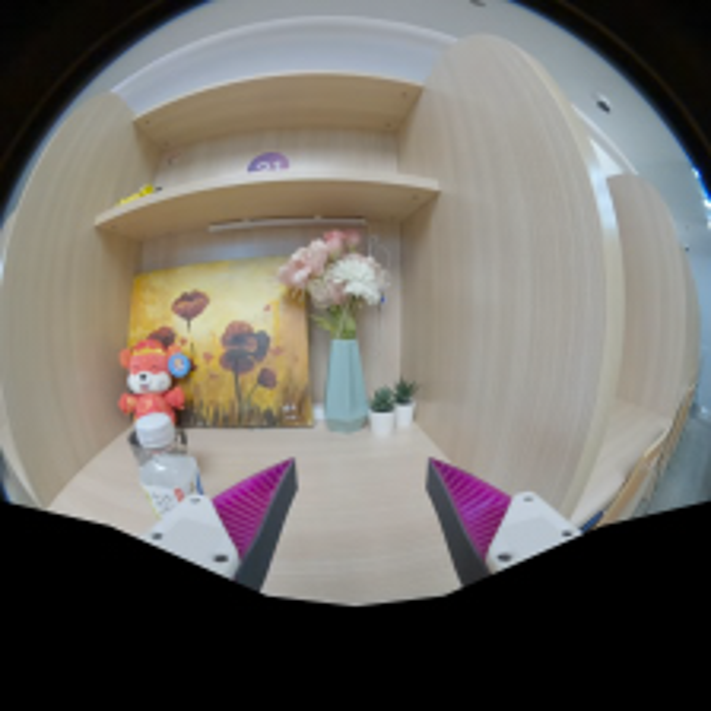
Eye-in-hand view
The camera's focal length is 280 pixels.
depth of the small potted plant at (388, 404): 57.6cm
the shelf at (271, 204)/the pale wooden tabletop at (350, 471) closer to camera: the pale wooden tabletop
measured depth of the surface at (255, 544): 7.7cm
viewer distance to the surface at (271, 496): 11.1cm
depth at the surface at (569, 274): 19.3cm
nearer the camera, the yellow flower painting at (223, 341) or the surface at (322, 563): the surface at (322, 563)
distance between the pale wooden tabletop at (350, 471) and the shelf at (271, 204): 55.6cm
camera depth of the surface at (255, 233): 63.2cm
